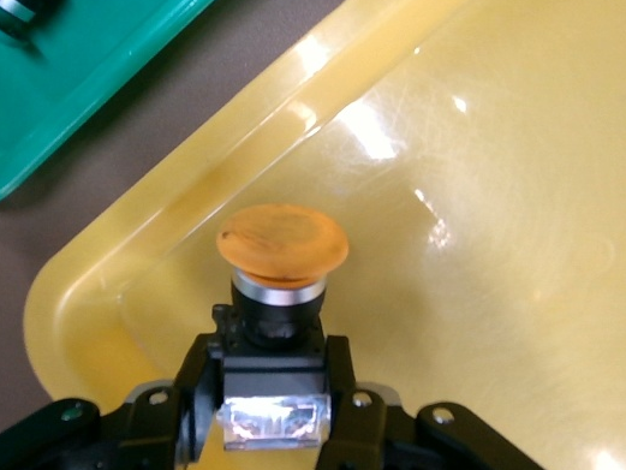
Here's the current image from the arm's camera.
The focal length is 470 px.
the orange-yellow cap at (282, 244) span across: 3.9 cm
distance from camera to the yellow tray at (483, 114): 18.2 cm
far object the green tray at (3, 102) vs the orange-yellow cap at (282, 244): the green tray
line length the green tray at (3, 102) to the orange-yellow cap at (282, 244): 15.2 cm
